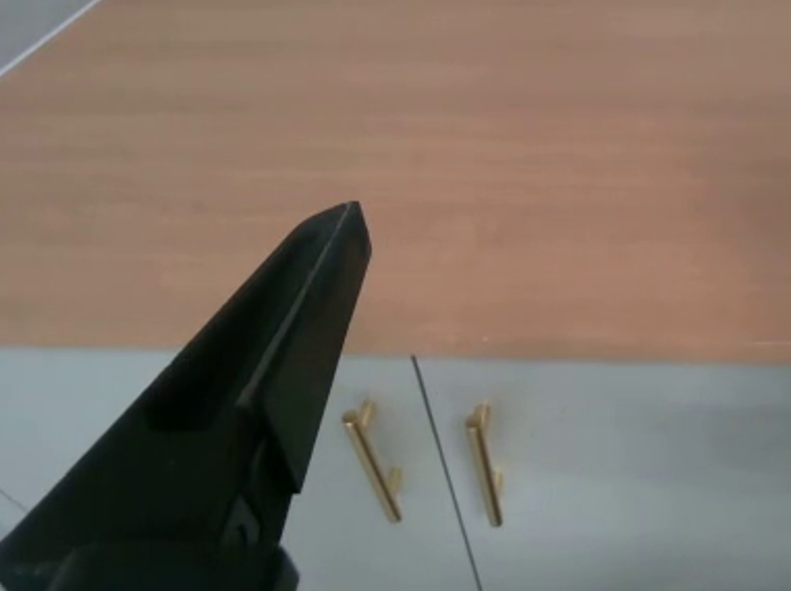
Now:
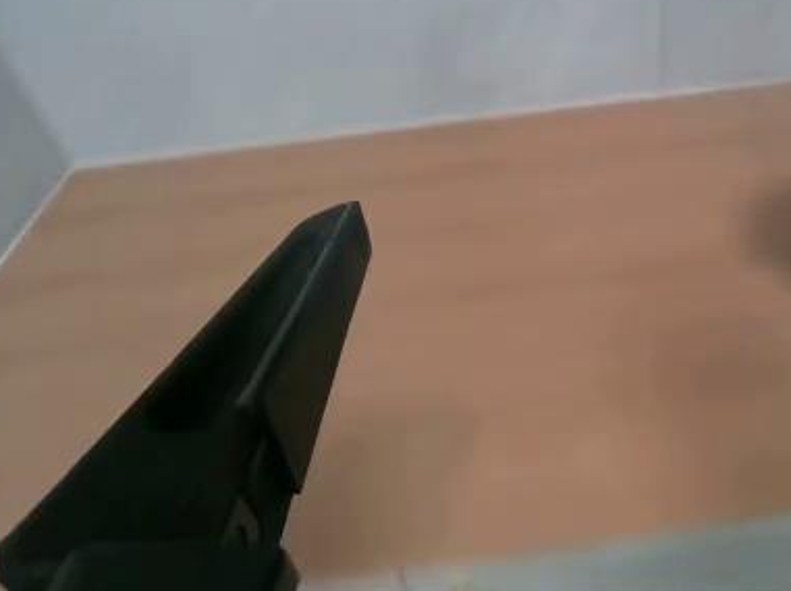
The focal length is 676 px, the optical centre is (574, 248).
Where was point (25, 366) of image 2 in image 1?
[66, 118]
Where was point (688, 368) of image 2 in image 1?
[790, 200]
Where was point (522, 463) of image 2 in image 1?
[581, 264]
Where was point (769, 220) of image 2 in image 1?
out of view
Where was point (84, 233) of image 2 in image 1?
[148, 17]
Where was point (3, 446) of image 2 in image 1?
[27, 182]
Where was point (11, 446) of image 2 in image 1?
[35, 183]
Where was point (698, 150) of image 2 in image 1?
out of view
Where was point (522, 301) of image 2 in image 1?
[601, 118]
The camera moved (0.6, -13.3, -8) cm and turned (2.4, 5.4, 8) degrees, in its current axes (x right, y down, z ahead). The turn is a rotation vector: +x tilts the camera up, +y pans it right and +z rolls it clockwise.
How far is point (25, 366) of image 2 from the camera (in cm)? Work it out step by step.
Match in image 1: (66, 118)
Lens distortion: too large to triangulate
Depth ≈ 61.2 cm
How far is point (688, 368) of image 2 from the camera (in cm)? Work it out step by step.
Match in image 1: (790, 200)
Lens distortion: small
Corrected for the turn = (790, 200) rotated by (-2.4, -5.4, -8) degrees = (715, 205)
Disparity in y = 205 − 368 = -163 px
Pixels from centre = 205 − 248 = -43 px
Depth = (focal length × move down − pixels from centre × move ahead) / disparity = (676 × (-13.3) − (-43) × (-8)) / (-163) = (-8990.8 − 344) / (-163) = -9334.8 / (-163) = 57.3 cm
